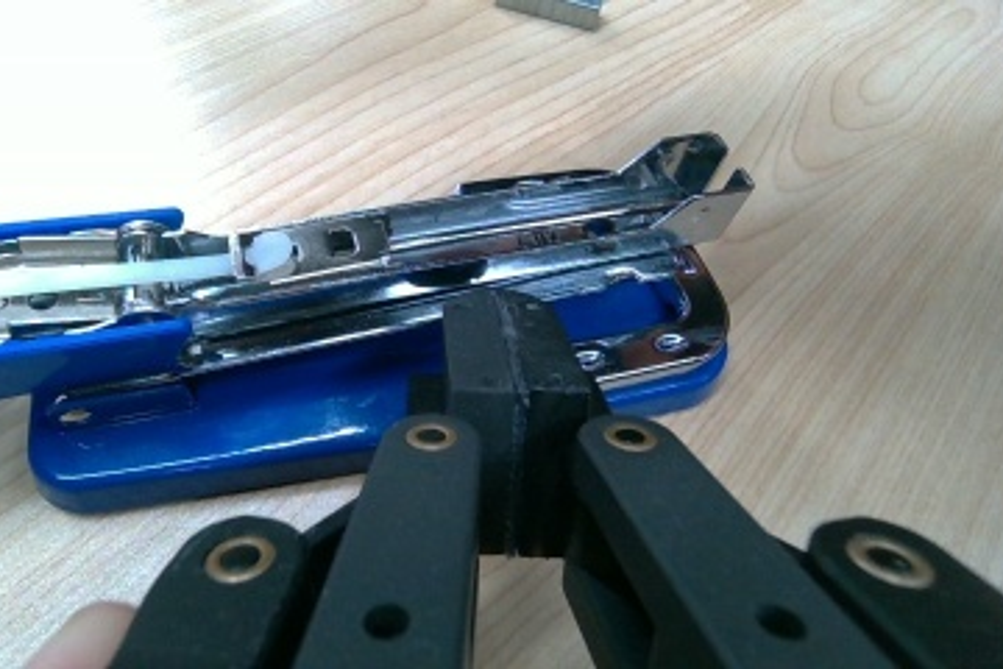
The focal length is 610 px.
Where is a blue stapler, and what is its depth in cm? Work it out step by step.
Position in the image: (213, 355)
Opposite edges: (287, 227), (317, 476)
Size in pixels = √((317 − 287)² + (476 − 227)²) = 251 px
Actual size ≈ 4.3 cm
Depth = focal length × actual size / size in pixels = 610 × 4.3 / 251 = 10.5 cm
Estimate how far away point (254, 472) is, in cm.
10.2
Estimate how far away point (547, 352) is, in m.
0.081
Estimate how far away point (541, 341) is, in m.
0.083
